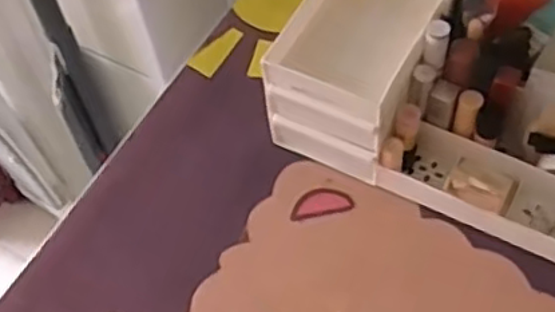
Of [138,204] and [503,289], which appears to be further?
[138,204]

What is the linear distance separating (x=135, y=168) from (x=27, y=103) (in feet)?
1.90

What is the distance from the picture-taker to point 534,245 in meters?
0.58

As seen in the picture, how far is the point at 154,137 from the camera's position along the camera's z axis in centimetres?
66.3

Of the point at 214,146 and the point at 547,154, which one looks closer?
the point at 547,154

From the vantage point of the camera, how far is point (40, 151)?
1.20m

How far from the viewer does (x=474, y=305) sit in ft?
1.86

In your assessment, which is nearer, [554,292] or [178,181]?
[554,292]

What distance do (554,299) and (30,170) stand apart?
0.87 meters

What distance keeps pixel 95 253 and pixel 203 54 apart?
21.3 centimetres

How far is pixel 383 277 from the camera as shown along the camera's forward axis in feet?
1.92

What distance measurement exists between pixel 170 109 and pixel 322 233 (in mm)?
182

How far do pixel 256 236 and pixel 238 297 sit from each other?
53mm

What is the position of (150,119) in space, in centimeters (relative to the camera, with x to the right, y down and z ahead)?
(-11.0, -3.1, 67.4)

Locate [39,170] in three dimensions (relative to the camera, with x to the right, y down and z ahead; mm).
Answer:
(-369, 23, 1211)

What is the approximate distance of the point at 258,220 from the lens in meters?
0.62

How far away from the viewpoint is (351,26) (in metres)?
0.63

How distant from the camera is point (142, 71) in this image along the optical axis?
1021 mm

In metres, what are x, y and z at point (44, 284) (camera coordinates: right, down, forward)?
(-0.178, 0.099, 0.596)

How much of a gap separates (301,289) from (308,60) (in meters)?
0.18

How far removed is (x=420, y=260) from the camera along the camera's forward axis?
589 mm
